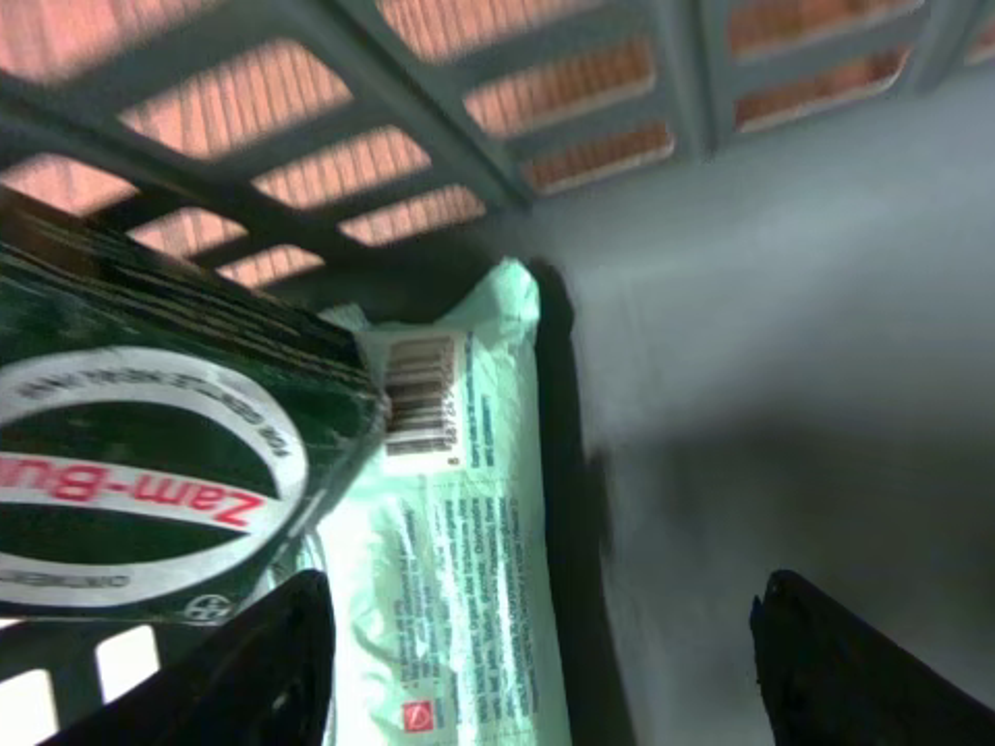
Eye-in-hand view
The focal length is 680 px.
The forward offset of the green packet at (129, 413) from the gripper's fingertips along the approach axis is 1.1 cm.
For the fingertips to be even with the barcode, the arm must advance 4.4 cm.
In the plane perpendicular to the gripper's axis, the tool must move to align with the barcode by 2.1 cm left and 1.6 cm up.
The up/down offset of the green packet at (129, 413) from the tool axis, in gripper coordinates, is 2.6 cm up.
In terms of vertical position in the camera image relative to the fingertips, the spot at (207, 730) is further down.
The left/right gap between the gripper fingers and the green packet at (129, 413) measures 5.6 cm left.
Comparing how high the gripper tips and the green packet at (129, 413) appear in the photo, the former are lower.
